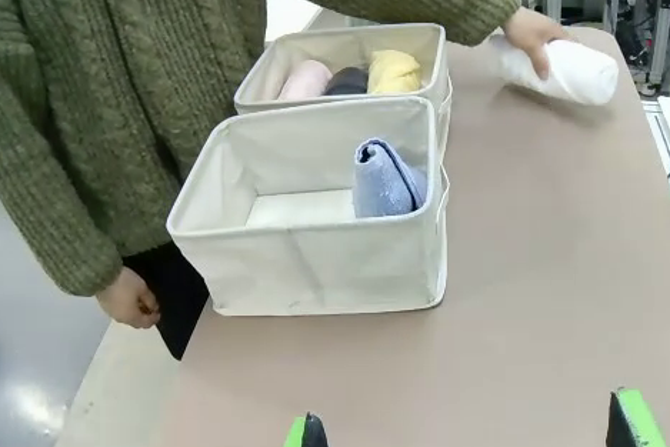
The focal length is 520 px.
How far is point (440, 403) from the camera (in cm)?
50.4
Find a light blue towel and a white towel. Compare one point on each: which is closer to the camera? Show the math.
Light blue towel: at (390, 187), depth ≈ 48.9 cm
White towel: at (583, 73), depth ≈ 73.1 cm
Depths: 48.9 < 73.1
Closer to the camera: light blue towel
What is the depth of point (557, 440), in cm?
46.5
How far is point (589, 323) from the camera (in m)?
0.55
